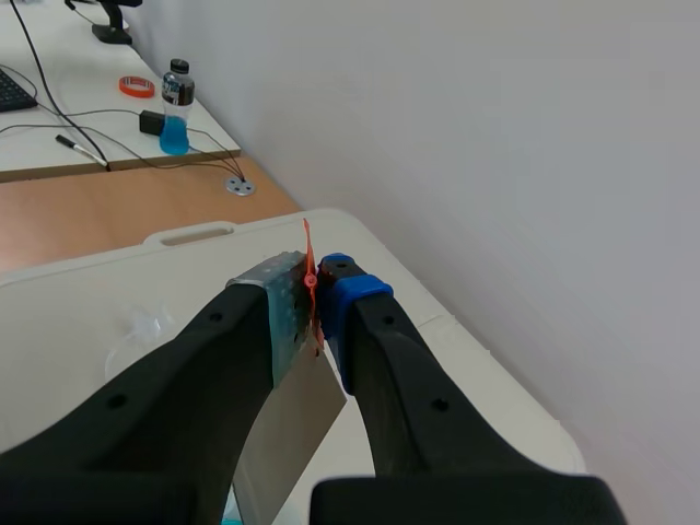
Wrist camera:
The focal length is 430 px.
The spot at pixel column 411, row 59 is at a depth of 73.9 cm.
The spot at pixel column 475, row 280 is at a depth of 77.0 cm.
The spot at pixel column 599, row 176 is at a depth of 58.0 cm.
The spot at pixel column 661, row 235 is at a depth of 54.9 cm.
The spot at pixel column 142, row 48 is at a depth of 147.9 cm.
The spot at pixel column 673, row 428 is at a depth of 59.9 cm.
